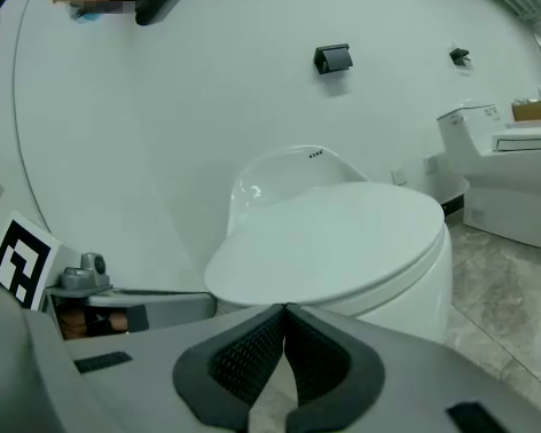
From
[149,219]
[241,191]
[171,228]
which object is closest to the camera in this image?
[241,191]

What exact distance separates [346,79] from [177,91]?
0.94 meters

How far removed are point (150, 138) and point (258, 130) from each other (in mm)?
649

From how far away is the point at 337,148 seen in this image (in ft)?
2.61

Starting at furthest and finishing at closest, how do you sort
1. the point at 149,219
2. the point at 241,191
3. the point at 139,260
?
the point at 149,219 → the point at 139,260 → the point at 241,191

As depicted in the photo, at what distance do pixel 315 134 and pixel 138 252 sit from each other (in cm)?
99.9

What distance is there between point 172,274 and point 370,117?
1.32 meters

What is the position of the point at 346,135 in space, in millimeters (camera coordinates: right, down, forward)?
(380, -412, 777)

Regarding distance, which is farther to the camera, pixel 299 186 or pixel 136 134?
pixel 136 134

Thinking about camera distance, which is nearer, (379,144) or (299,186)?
(299,186)

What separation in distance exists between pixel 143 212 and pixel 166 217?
160mm

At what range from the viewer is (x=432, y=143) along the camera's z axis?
0.72 meters

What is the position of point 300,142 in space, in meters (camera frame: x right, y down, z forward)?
(0.146, -0.368, 0.809)

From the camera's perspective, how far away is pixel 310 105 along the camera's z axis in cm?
76.9

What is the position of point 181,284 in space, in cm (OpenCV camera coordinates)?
(-48.3, 36.5, 85.9)

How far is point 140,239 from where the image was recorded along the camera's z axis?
70.8 cm

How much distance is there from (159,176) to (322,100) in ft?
3.21

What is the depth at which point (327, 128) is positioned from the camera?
2.565ft

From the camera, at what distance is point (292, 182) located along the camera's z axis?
0.55 metres

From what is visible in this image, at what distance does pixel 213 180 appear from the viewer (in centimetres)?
88.5

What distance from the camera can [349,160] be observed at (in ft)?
2.62

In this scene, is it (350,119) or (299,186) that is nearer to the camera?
(299,186)

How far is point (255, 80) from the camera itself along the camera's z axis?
768 millimetres
